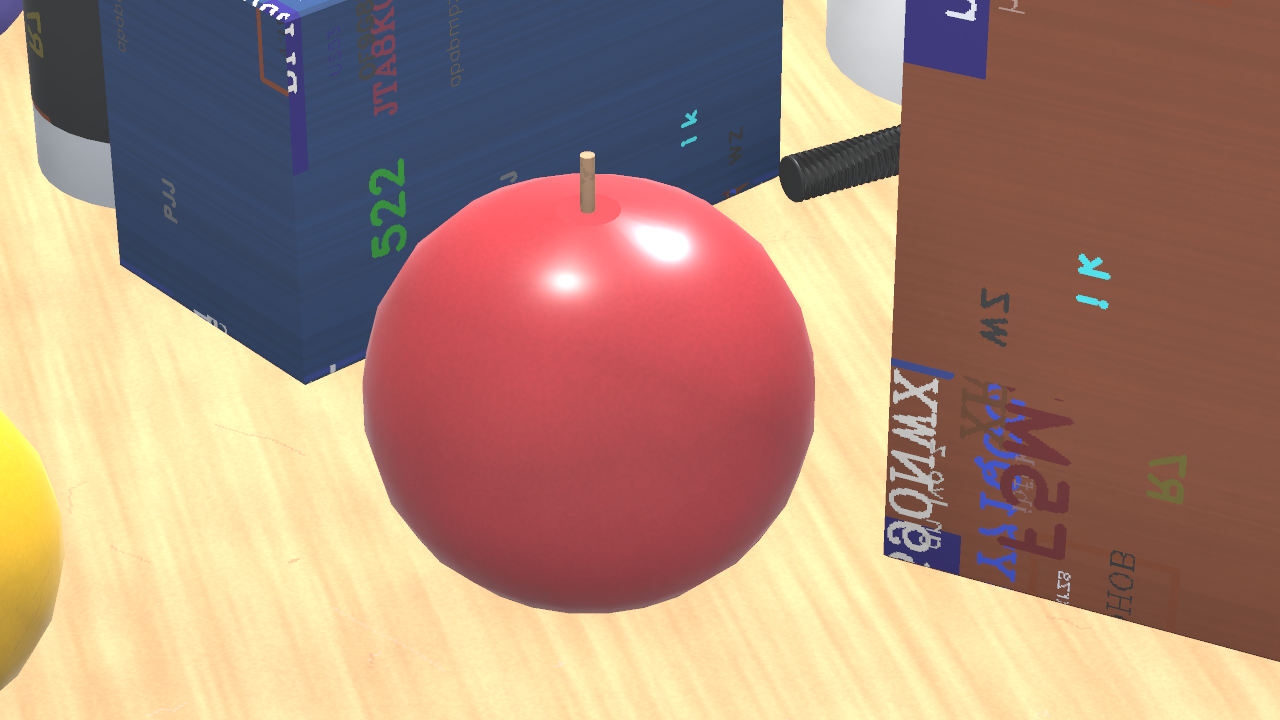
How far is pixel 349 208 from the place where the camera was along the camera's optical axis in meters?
0.697

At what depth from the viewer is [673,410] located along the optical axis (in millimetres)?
605

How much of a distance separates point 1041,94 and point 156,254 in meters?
0.206

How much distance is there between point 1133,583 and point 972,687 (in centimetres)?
3.4

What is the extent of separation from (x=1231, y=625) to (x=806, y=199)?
163 millimetres

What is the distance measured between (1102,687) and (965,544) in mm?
38

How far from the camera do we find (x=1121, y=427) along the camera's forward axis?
0.625 metres

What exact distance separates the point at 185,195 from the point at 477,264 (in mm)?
117

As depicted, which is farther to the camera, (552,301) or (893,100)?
(893,100)

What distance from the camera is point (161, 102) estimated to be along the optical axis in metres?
0.710

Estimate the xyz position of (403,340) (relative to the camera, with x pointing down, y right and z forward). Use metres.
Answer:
(-0.003, -0.039, 0.619)

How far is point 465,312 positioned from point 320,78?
0.280ft

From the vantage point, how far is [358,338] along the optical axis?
71.2 cm

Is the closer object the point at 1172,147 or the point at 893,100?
the point at 1172,147

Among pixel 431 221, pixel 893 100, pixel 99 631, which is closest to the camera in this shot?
pixel 99 631

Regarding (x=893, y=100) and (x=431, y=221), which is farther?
(x=893, y=100)

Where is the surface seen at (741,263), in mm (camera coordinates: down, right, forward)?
(-16, 17, 622)

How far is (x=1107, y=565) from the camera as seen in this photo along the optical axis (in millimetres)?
639

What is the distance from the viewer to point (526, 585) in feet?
2.042

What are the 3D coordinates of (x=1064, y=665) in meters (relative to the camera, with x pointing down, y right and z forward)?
(0.051, 0.071, 0.633)

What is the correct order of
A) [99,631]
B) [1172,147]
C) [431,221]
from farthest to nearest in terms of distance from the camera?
[431,221], [99,631], [1172,147]

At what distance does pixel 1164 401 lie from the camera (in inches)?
24.34

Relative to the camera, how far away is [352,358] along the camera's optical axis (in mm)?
713
